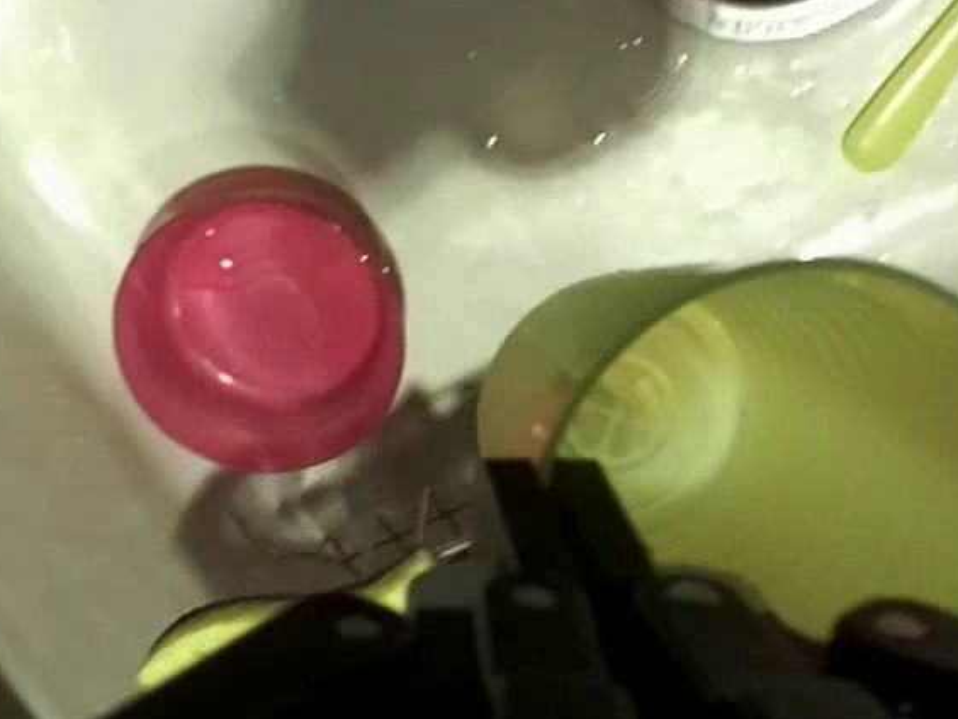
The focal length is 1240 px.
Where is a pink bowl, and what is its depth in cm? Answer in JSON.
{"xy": [269, 317], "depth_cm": 54.4}
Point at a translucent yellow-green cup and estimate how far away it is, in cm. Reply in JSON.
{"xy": [843, 468], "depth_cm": 22.3}
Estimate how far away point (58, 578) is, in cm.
47.9
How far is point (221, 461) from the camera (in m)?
0.532
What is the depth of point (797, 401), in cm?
23.1
